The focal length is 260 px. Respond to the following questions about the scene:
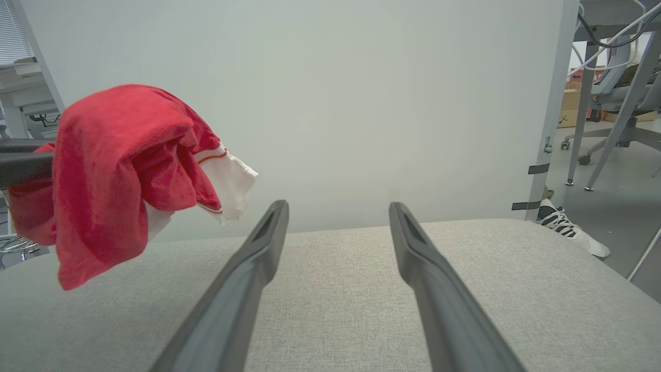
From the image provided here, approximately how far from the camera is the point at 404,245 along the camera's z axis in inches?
3.27

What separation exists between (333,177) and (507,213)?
43.4 centimetres

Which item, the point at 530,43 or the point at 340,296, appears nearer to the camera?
the point at 340,296

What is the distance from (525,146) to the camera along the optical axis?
547 millimetres

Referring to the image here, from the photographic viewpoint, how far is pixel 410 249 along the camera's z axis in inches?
3.17

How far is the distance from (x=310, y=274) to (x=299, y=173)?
1.080 ft

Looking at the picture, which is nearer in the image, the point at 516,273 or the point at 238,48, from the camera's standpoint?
the point at 516,273

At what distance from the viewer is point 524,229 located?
0.412 metres

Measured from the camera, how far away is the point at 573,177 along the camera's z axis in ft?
4.427

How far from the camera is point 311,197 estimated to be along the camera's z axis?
0.654 meters

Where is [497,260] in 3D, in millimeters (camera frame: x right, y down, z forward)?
(225, 102, 336)

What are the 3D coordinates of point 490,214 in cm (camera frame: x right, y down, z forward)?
(39.6, 7.2, 61.7)

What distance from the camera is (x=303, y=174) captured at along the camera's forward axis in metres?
0.631

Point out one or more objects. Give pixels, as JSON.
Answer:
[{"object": "white sleeve", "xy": [230, 177]}]

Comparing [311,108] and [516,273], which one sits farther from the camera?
[311,108]

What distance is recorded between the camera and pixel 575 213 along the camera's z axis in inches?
41.28

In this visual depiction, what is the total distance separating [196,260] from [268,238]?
39.0cm

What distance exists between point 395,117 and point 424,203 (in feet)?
0.739
